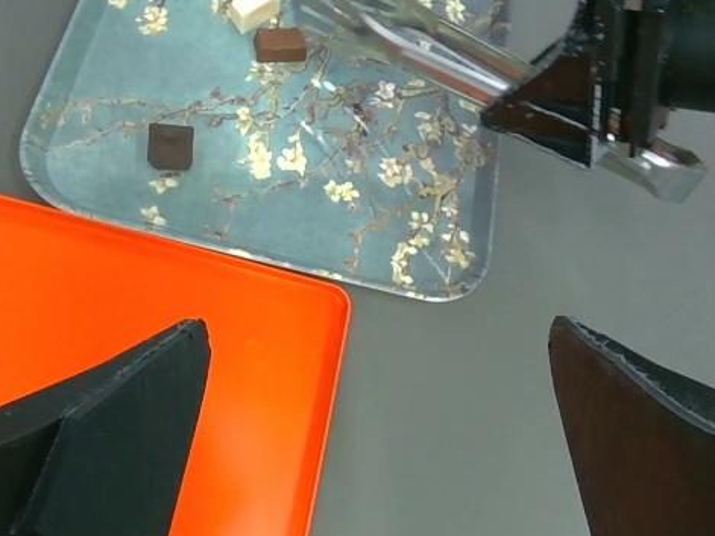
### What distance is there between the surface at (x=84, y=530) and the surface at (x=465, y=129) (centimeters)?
41.2 cm.

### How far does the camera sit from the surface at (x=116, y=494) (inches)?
4.0 in.

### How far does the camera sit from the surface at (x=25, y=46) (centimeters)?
38.1 cm.

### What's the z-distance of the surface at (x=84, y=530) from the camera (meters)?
0.090 m.

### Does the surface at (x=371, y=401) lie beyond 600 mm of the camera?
Nope.

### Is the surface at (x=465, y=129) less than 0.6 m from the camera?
Yep.

